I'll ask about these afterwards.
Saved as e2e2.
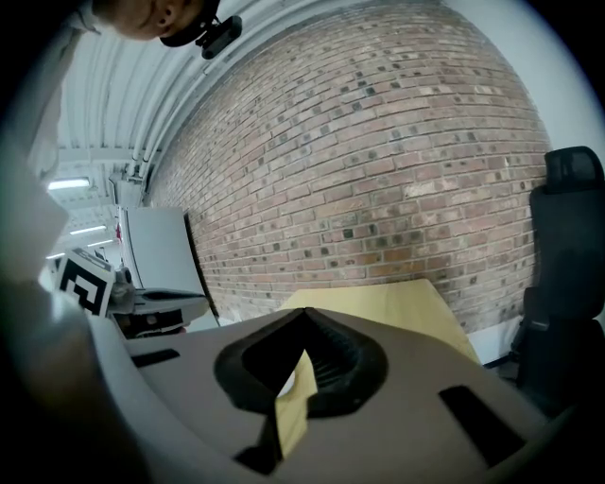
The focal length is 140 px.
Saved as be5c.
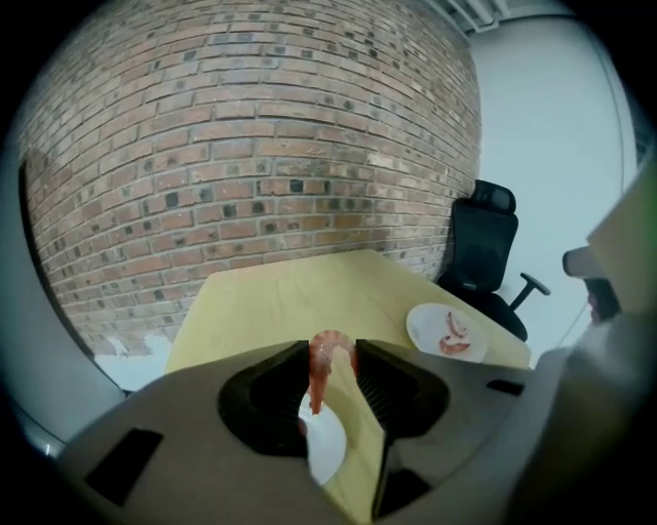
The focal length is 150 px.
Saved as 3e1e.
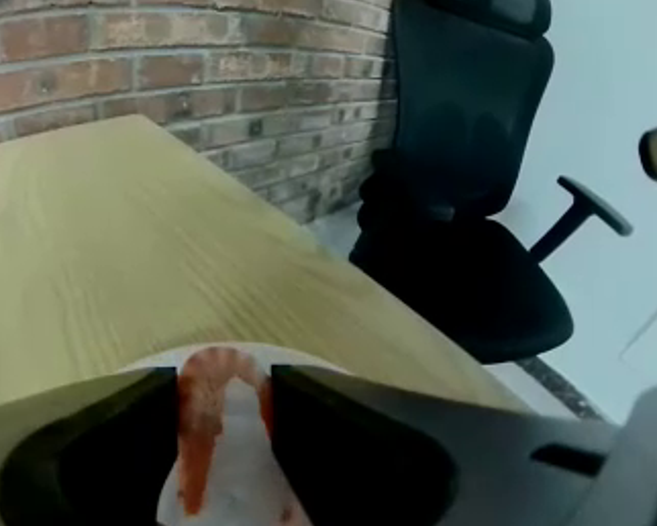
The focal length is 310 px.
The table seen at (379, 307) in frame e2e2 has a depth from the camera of 0.410m.
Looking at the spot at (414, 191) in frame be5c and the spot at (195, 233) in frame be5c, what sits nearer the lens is the spot at (195, 233) in frame be5c.
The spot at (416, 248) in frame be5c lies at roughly 0.800m from the camera.
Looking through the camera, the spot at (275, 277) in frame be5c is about 0.426m away.
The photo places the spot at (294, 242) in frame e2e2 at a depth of 0.706m.
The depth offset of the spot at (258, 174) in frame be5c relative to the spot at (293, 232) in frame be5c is -0.116m.
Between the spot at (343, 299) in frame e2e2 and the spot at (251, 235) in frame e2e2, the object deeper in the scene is the spot at (251, 235) in frame e2e2.
